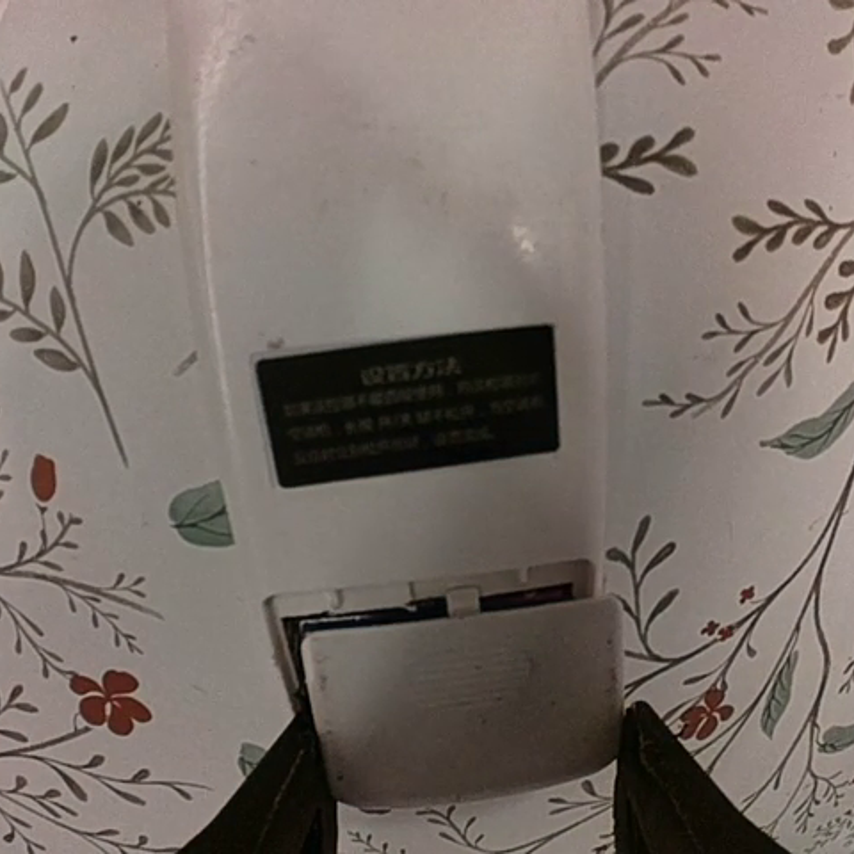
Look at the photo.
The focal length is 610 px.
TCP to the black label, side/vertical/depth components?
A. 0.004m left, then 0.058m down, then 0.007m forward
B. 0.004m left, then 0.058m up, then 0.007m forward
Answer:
B
